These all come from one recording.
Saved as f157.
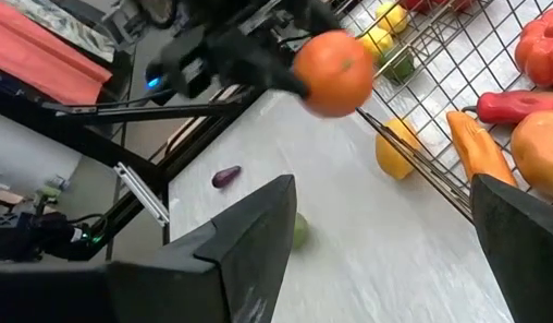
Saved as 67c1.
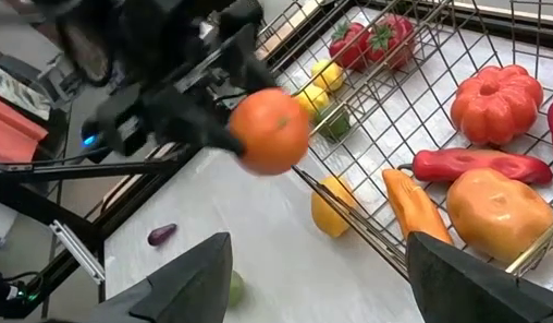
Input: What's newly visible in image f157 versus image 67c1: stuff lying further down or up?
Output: down
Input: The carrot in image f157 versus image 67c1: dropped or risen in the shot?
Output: risen
